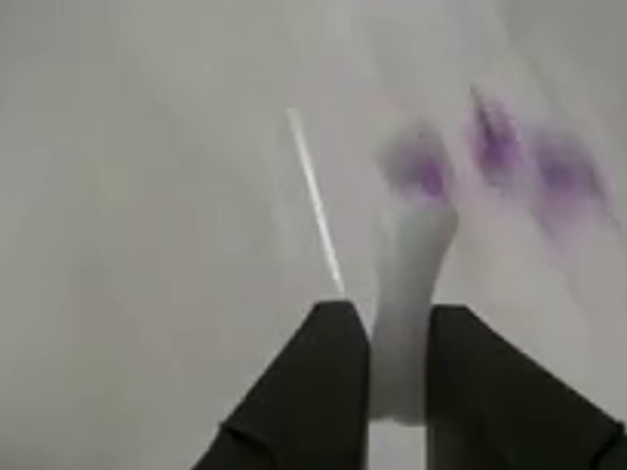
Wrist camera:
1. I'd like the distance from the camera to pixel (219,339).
32.7 cm
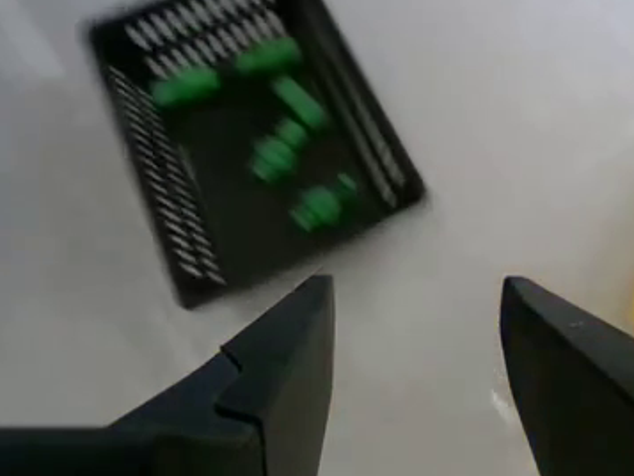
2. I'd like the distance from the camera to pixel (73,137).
32.8 cm
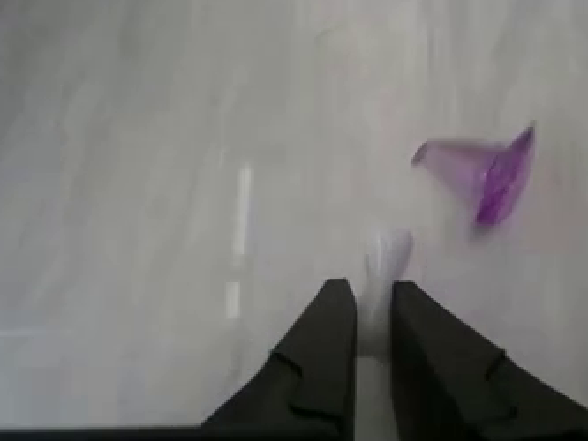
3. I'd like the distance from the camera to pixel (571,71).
12.2 cm
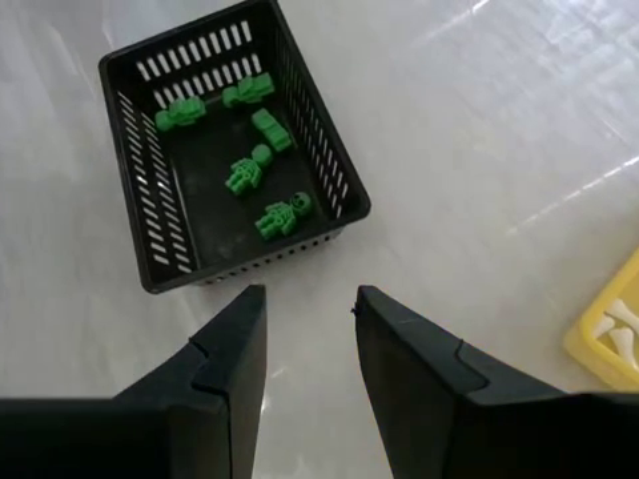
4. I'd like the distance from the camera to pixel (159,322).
24.3 cm
